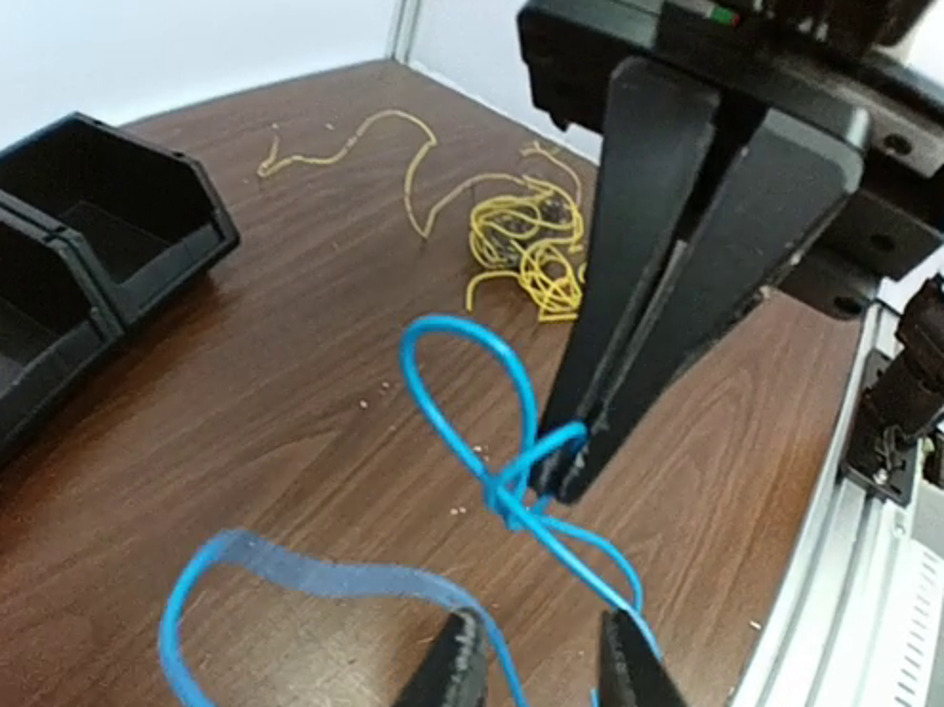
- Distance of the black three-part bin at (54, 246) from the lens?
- Somewhere near 29.3 centimetres.
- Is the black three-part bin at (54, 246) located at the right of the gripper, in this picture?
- nope
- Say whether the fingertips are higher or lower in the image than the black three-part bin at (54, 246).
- In the image, the fingertips appear lower than the black three-part bin at (54, 246).
